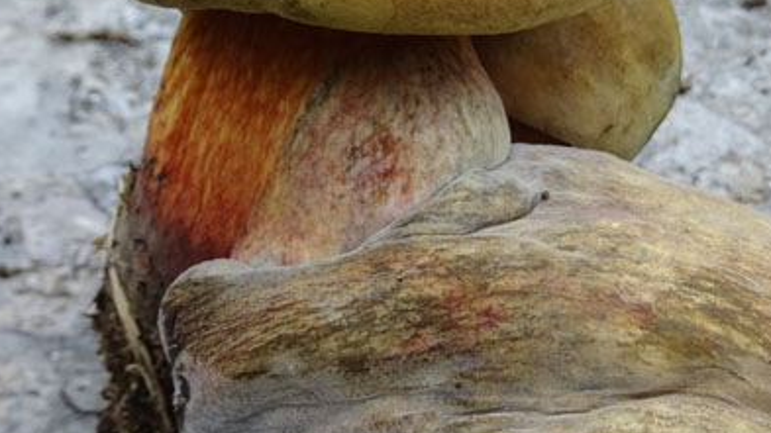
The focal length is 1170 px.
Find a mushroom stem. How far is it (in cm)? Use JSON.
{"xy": [279, 167], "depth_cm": 12.2}
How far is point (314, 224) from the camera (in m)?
0.119
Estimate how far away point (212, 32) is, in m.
0.129
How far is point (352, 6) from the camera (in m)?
0.104
